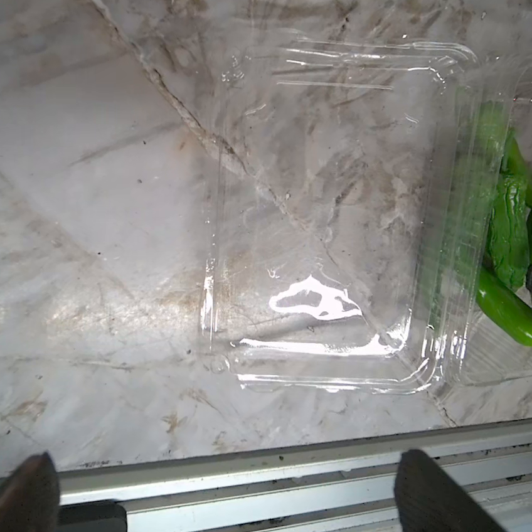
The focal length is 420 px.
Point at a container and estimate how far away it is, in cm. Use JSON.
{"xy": [356, 168], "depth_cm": 24.9}
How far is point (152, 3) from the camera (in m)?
0.197
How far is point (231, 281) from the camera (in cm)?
24.1
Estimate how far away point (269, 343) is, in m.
0.258
